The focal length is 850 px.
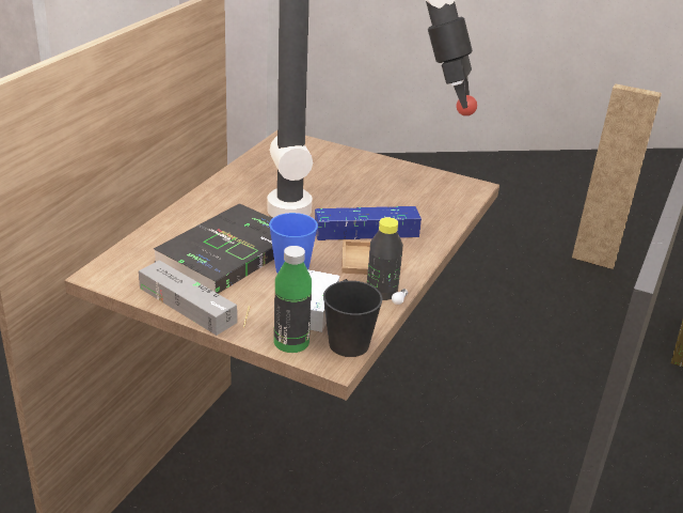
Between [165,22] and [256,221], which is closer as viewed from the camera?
[256,221]

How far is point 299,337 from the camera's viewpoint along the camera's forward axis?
50.52 inches

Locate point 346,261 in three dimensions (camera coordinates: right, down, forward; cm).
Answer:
(0.8, 0.9, 151.7)

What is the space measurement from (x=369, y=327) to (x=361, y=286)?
0.073 meters

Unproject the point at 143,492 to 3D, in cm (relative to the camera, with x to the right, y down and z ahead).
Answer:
(-50.3, 59.9, 214.7)

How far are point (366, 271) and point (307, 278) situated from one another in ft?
0.852

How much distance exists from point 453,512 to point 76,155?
1.276 meters

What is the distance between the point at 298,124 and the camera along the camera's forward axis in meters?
1.539

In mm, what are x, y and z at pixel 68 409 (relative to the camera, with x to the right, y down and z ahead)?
(-584, 328, 1801)

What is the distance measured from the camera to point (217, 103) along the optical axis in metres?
2.000

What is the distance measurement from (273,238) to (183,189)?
0.609 meters

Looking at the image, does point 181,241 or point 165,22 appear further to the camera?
point 165,22

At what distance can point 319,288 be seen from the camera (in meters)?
1.376

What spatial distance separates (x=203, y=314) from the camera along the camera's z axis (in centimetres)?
132.0

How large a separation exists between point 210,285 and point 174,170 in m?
0.579

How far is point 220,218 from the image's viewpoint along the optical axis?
5.151 ft

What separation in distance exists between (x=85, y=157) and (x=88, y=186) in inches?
2.41

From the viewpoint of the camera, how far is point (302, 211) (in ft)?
5.315

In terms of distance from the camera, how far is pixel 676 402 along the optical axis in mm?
2572

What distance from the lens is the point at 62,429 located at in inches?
70.83
